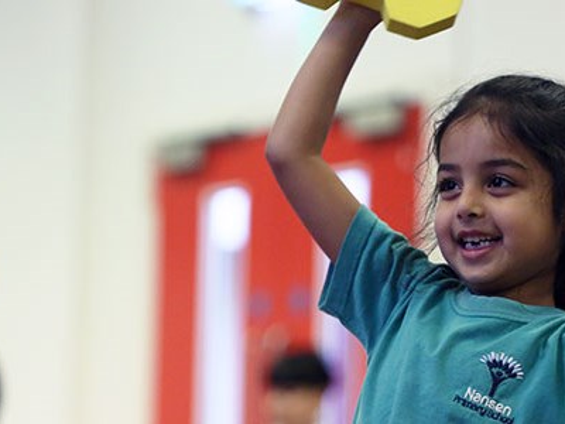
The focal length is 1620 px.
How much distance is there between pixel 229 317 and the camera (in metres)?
6.76

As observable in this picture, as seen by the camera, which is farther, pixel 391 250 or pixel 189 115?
pixel 189 115

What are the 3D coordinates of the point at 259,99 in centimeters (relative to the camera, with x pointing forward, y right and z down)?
(646, -9, -45)

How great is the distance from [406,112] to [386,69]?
18 cm

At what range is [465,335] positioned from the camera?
1.91 meters

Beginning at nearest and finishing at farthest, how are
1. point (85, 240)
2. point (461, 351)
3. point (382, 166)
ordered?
point (461, 351) → point (382, 166) → point (85, 240)

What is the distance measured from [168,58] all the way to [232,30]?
40 cm

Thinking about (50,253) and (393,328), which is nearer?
(393,328)

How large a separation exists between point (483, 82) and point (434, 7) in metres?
0.13

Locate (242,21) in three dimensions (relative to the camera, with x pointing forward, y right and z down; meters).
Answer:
(6.59, -0.16, -0.77)

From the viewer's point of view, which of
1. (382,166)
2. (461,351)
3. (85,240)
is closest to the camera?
(461,351)

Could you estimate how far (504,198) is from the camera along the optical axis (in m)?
1.89

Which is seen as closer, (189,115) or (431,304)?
(431,304)

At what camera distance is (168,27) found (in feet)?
22.6

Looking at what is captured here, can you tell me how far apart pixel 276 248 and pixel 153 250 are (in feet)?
2.33

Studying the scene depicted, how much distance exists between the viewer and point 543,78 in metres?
2.06

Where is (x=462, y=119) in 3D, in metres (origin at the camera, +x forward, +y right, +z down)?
(1.98, 0.22, -0.11)

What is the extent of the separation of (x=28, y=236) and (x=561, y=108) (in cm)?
566

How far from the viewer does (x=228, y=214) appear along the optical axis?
6779 mm

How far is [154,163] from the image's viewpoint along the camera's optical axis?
274 inches

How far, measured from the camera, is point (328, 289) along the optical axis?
2.08 meters

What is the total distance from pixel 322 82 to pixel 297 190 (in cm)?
14

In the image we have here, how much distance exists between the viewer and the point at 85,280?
7261 millimetres
